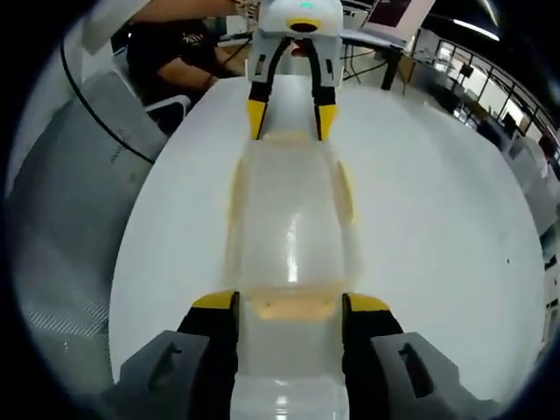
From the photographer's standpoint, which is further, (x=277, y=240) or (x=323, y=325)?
(x=277, y=240)

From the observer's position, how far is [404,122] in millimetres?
290

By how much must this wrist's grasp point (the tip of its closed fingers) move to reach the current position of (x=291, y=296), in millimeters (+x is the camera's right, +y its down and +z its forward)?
(-8, 9, 6)

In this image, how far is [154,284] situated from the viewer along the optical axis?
130 mm

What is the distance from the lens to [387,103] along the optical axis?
0.330m

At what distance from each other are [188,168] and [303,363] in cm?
23.5

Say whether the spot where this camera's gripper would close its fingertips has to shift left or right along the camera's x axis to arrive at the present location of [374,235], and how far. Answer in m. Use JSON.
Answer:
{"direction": "right", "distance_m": 0.073}

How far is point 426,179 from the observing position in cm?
20.7

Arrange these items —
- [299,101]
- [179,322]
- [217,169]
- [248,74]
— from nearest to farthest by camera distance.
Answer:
1. [179,322]
2. [248,74]
3. [217,169]
4. [299,101]

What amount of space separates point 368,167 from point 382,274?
0.129m

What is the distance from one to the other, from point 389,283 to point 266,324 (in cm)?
11.1

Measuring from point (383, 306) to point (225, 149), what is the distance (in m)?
0.230

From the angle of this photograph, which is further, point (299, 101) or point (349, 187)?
point (299, 101)

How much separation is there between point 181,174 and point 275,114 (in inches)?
6.61

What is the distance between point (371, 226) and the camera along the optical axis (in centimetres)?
16.8

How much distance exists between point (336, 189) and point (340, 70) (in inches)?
5.22

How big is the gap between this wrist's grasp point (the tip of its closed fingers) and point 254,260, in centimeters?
4.6

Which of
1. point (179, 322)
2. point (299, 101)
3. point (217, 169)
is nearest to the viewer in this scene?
point (179, 322)

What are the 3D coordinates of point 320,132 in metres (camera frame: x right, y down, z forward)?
(0.039, -0.093, 0.199)

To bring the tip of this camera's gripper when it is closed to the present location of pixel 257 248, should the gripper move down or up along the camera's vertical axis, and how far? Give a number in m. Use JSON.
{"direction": "up", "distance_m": 0.025}

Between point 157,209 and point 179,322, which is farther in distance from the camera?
point 157,209

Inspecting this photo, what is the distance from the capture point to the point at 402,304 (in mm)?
128

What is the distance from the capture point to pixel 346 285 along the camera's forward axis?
0.455 ft

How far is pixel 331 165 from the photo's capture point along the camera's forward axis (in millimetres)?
205

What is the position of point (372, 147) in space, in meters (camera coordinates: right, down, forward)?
(0.120, -0.092, 0.230)

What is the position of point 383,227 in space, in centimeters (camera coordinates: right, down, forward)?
(9.6, 1.4, 16.7)

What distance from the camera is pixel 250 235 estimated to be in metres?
0.159
